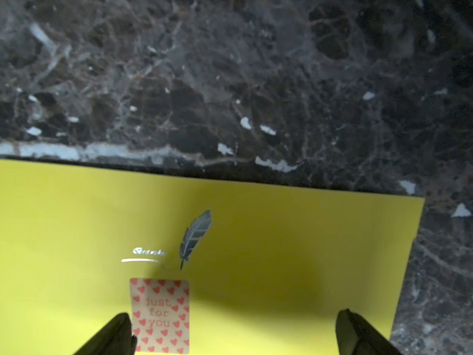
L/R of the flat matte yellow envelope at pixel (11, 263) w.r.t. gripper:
Left.
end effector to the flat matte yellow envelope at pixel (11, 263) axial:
0.7 inches.
